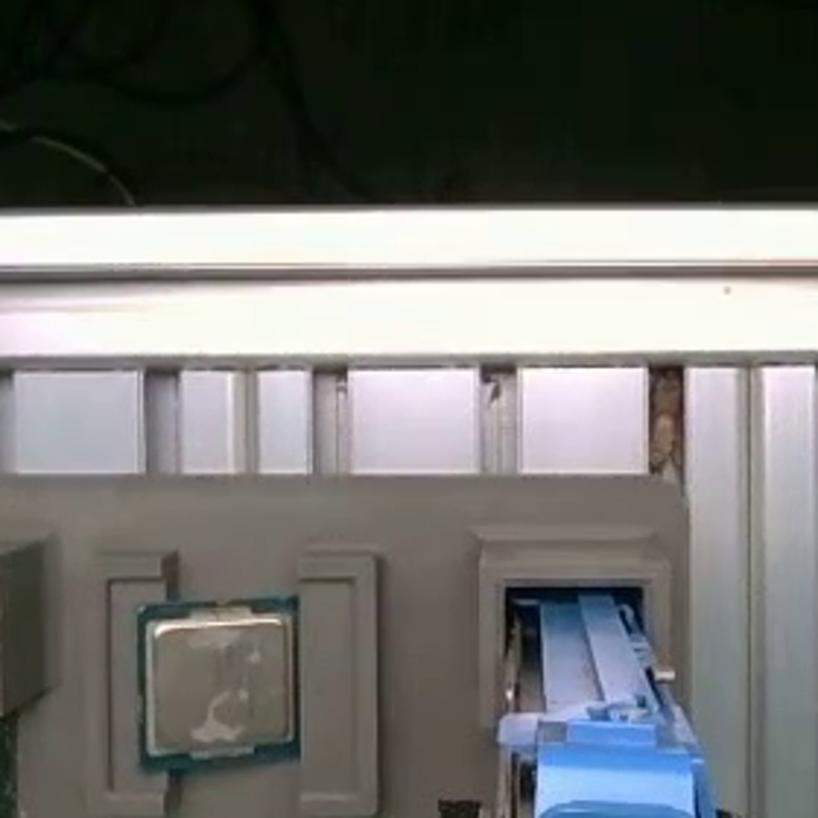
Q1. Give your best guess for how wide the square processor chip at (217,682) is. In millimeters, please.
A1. The square processor chip at (217,682): about 34 mm.

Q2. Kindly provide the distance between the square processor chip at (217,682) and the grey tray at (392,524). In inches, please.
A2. About 2.0 in.

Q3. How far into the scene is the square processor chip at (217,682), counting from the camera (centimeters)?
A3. Roughly 25.5 cm.

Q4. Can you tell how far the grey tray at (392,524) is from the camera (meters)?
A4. Estimated at 0.267 m.

